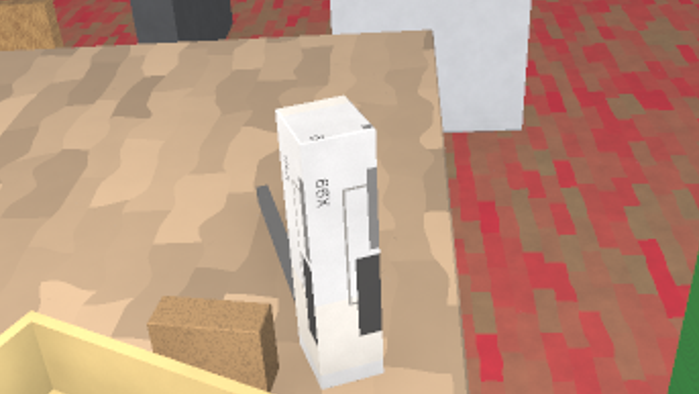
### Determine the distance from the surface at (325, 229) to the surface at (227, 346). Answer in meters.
0.10

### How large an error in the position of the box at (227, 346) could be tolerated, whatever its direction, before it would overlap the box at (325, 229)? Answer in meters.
0.02

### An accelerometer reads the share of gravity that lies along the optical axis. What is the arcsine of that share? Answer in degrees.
31

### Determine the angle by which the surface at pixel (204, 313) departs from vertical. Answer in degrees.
90

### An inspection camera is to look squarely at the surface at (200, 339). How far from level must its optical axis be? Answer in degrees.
0

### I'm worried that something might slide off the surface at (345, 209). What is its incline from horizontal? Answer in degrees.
90

